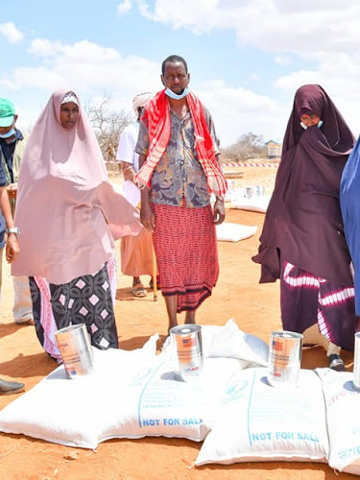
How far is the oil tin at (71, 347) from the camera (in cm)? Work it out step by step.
Endpoints: (69, 326), (82, 376)
Actual size ≈ 27.4 cm
Size in the image = √((82 − 69)² + (376 − 326)²) = 52 px
Focal length ≈ 580 px
Depth = focal length × actual size ÷ size in the image = 580 × 27.4 ÷ 52 = 305.6 cm
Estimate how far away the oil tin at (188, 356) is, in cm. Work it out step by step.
Endpoints: (183, 324), (196, 379)
Actual size ≈ 28.8 cm
Size in the image = √((196 − 183)² + (379 − 324)²) = 57 px
Depth = focal length × actual size ÷ size in the image = 580 × 28.8 ÷ 57 = 293.1 cm
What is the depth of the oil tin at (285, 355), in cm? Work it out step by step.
Endpoints: (286, 330), (283, 387)
Actual size ≈ 28.2 cm
Size in the image = √((286 − 283)² + (387 − 330)²) = 57 px
Depth = focal length × actual size ÷ size in the image = 580 × 28.2 ÷ 57 = 286.9 cm
